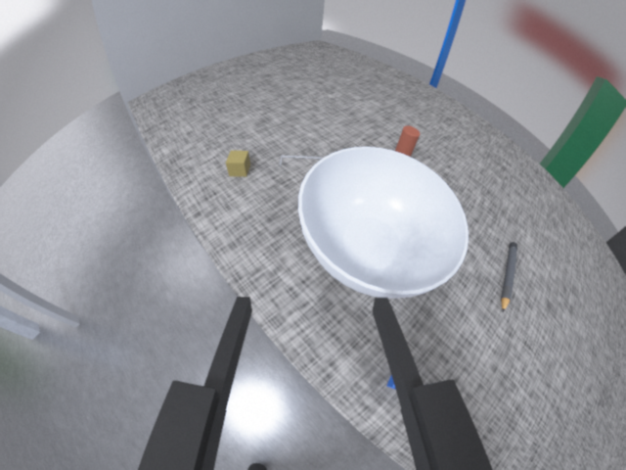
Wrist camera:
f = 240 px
depth order the point at (322,410) vs the bowl at (382,222) - farther	point at (322,410)
closer one (the hex key at (296,157), the point at (473,288))	point at (473,288)
the cylinder at (407,140) distance to camera (cm)	33.4
viewer distance to the block at (238,164) (cm)	33.0
the marker at (509,275) distance to camera (cm)	27.3
camera distance the point at (86,300) minus the point at (333,265) (cm)	82.7
more distant of the point at (204,319) / the point at (166,238)	point at (166,238)
